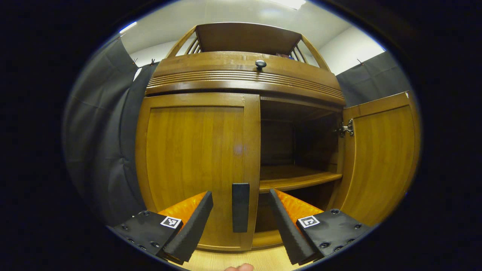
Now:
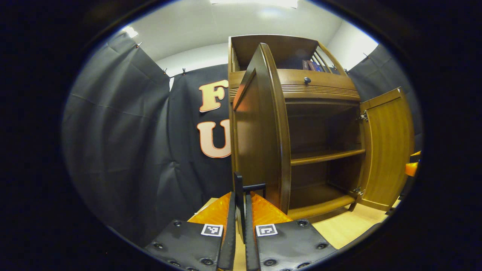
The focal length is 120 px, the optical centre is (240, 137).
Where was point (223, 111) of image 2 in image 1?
hidden
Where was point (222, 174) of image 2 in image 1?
hidden
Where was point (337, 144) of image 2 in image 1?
[303, 159]
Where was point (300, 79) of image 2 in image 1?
[249, 64]
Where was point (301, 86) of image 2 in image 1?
[246, 71]
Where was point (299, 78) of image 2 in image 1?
[248, 62]
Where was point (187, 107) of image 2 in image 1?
hidden
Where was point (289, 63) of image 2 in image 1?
hidden
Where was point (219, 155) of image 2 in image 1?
hidden
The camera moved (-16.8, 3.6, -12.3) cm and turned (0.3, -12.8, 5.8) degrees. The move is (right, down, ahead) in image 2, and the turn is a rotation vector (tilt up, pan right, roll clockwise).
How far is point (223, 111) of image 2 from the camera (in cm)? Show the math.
In image 1: hidden, so can't triangulate
Estimated depth ≈ 91.7 cm
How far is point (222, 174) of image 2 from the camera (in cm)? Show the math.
In image 1: hidden, so can't triangulate
Estimated depth ≈ 92.4 cm
